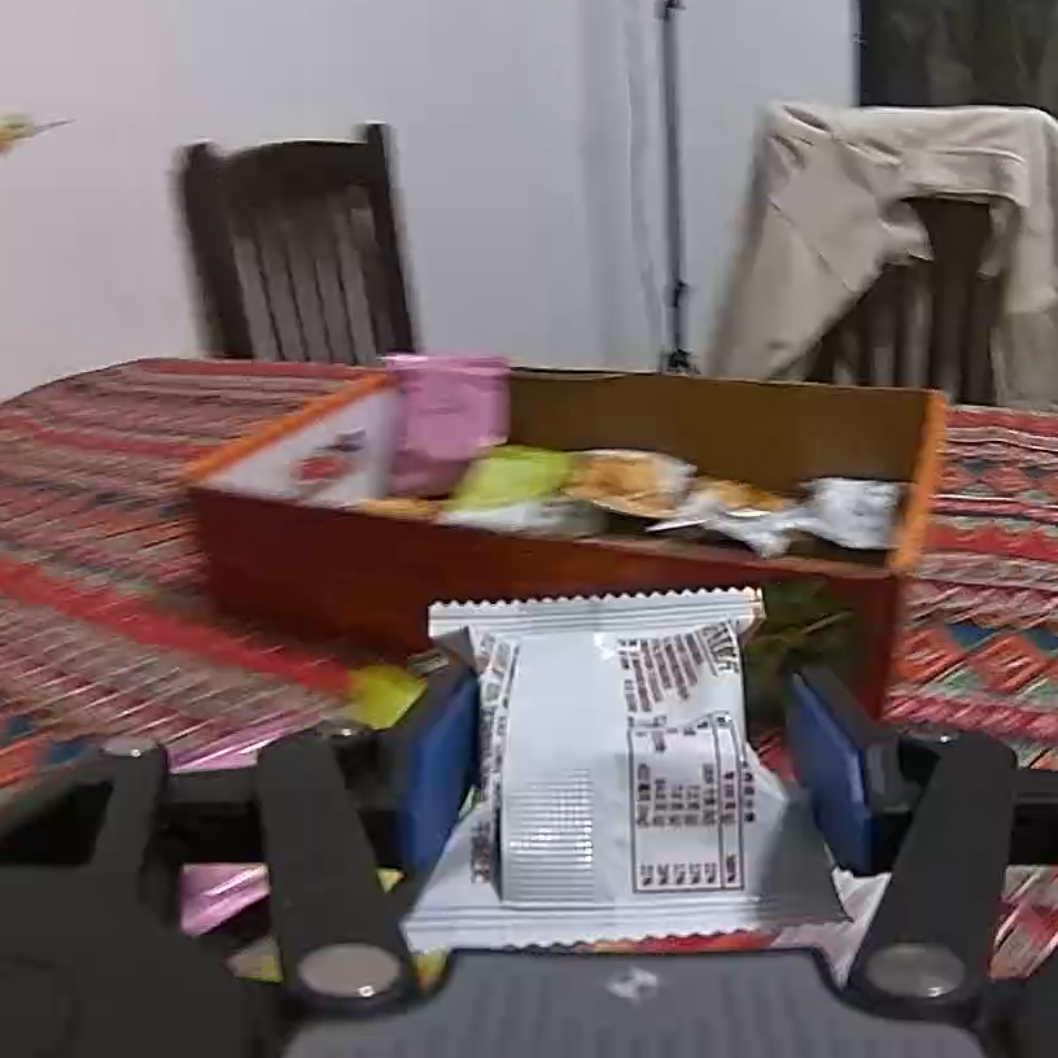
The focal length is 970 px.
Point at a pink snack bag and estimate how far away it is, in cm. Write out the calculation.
Pixel: (451, 398)
Opposite edges: (447, 355), (447, 489)
Size in the image = 489 - 355 = 134 px
Physical size ≈ 8.0 cm
Depth = focal length · physical size / size in the image = 970 · 8.0 / 134 = 57.9 cm
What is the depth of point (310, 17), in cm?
117.2
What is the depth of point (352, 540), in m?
0.383
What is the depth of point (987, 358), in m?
1.295
